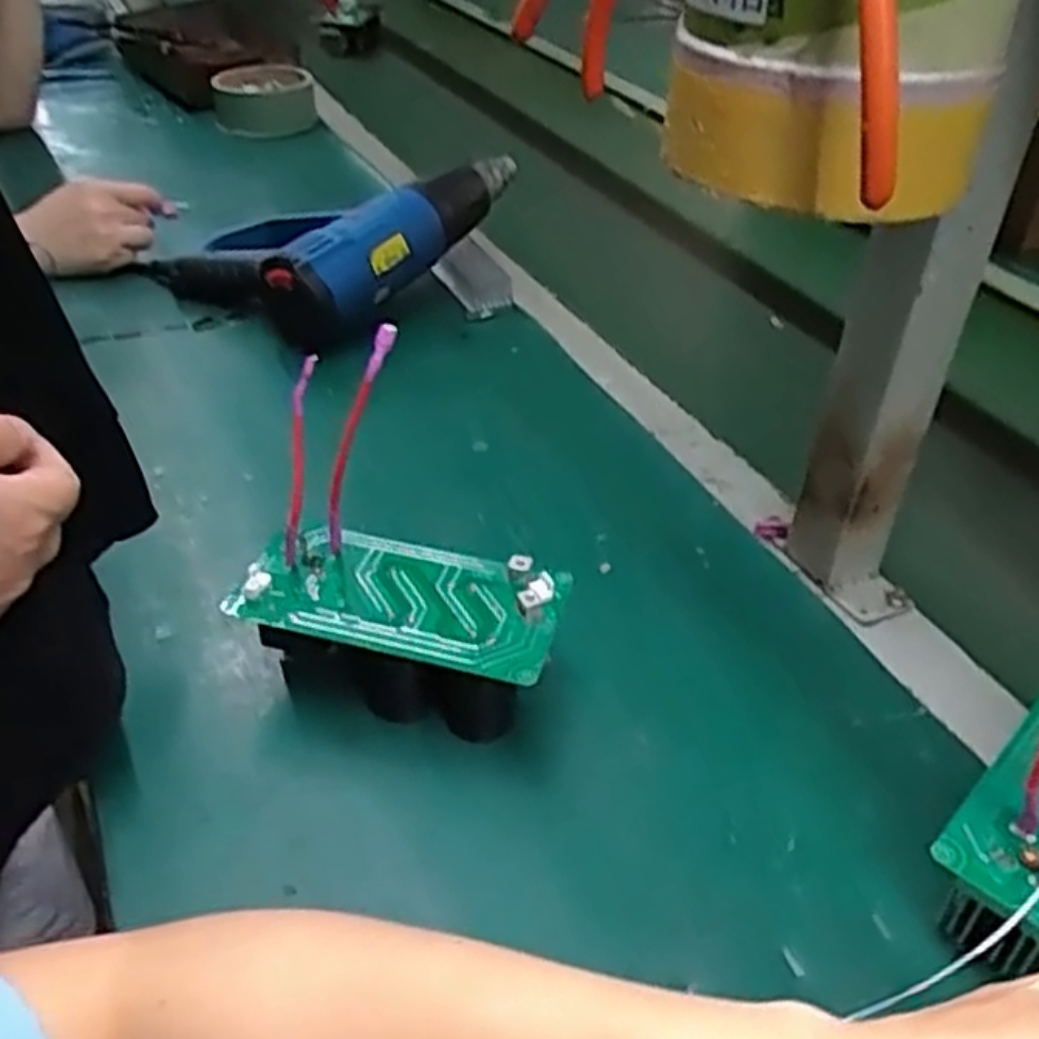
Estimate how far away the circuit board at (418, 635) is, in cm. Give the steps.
Edge pixels: (233, 591), (546, 668)
Real size ≈ 16.1 cm
Apparent size = √((546 - 233)² + (668 - 591)²) = 322 px
Focal length ≈ 1000 px
Distance from the camera = focal length · real size / apparent size = 1000 · 16.1 / 322 = 50.0 cm
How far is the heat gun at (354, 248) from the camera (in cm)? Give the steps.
Edge pixels: (144, 272), (517, 166)
Real size ≈ 33.6 cm
Apparent size = √((517 - 144)² + (272 - 166)²) = 388 px
Distance from the camera = focal length · real size / apparent size = 1000 · 33.6 / 388 = 86.6 cm
